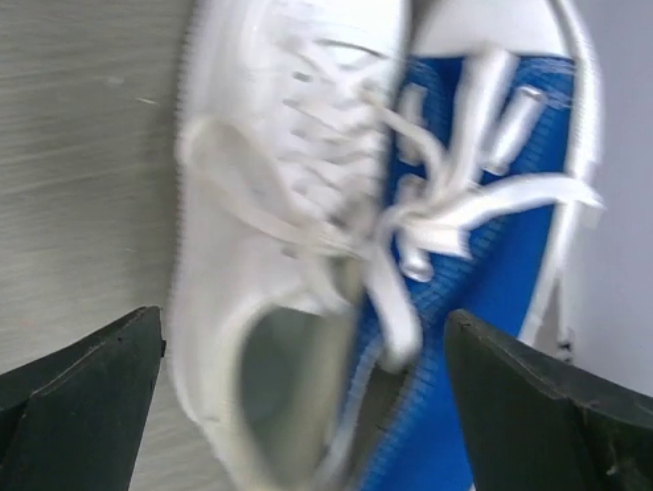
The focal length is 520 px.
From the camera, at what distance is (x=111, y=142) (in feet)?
0.86

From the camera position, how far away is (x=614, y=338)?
461 millimetres

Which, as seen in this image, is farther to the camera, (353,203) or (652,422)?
(353,203)

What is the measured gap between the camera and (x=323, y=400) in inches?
9.00

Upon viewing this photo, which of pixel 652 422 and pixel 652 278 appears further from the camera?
pixel 652 278

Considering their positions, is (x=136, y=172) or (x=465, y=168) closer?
(x=465, y=168)

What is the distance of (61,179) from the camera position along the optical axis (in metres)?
0.26

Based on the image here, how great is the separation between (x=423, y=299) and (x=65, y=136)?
191 mm

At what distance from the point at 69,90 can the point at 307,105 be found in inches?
4.92

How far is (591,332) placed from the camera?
1.538 ft

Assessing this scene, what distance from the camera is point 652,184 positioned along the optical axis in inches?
15.31

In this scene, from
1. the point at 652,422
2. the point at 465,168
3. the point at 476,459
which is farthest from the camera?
the point at 465,168

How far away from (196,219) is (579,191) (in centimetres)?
16.8

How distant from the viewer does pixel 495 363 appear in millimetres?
109

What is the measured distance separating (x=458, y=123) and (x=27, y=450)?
0.18 meters

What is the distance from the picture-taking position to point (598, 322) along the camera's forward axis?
1.525 feet

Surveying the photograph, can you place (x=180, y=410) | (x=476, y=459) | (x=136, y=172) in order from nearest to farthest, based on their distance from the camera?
(x=476, y=459), (x=136, y=172), (x=180, y=410)

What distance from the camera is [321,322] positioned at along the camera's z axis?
0.23m

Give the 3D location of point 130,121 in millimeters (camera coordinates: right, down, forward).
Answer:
(-101, -64, 265)

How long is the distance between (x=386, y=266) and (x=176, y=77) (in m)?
0.16

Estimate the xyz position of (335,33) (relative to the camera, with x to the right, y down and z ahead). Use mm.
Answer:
(4, -93, 231)

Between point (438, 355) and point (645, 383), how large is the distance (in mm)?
345

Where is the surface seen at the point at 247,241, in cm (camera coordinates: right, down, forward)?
(-3.2, -0.2, 21.1)
